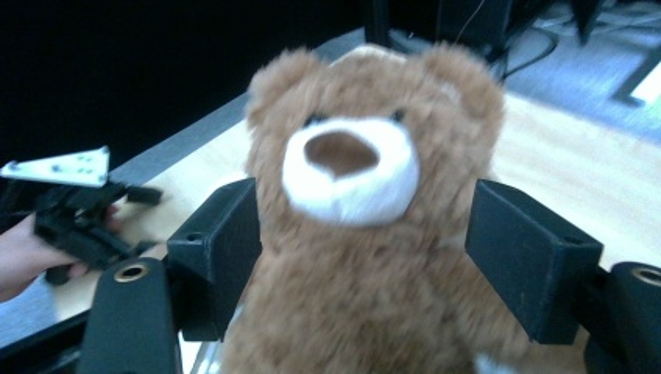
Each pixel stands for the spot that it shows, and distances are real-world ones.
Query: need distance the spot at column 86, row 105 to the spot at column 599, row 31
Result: About 2188 mm apart.
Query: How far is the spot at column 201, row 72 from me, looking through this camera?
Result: That's 1431 mm.
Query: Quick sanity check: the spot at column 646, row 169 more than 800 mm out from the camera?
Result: No.
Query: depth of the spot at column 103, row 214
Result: About 405 mm.
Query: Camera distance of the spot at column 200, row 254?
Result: Roughly 68 mm.
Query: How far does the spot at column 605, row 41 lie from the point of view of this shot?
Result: 1512 mm from the camera.
